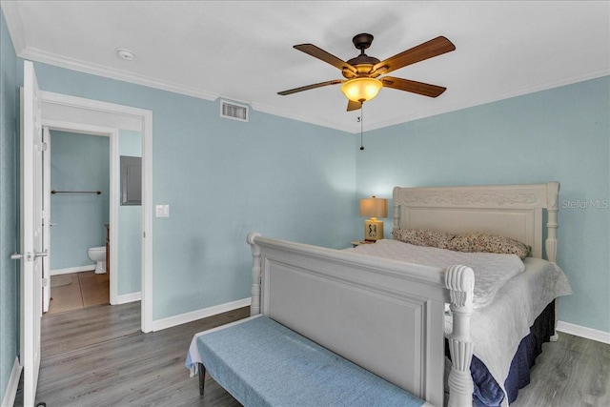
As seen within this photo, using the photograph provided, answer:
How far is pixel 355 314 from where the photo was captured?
1689 mm

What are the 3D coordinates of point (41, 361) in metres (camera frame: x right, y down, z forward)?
(-2.04, 1.23, 2.36)

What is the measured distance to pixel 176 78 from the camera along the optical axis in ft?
9.41

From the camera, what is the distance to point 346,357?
1722mm

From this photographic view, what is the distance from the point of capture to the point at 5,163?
1.76 metres

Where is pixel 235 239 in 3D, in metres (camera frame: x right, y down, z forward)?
(-0.80, 0.42, 3.52)

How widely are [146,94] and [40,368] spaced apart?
2.38 meters

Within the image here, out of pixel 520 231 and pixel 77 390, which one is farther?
pixel 520 231

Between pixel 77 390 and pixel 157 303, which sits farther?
pixel 157 303

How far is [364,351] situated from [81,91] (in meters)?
2.93

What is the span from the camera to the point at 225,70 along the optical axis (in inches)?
106

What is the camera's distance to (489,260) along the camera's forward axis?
257cm

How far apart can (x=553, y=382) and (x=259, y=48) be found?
3.17 meters

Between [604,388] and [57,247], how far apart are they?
6.75 m

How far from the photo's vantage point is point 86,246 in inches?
206

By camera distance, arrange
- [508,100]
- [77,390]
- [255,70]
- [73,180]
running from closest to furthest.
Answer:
[77,390], [255,70], [508,100], [73,180]

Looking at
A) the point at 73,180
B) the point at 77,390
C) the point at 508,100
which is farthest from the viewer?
the point at 73,180

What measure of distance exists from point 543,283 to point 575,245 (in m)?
0.67

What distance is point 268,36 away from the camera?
2.13 m

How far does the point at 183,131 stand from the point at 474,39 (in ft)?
8.66

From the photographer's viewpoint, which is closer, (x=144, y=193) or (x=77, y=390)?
(x=77, y=390)

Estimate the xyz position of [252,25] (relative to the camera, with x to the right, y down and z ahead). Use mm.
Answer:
(-348, -1173, 2006)

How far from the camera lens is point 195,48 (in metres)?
2.31
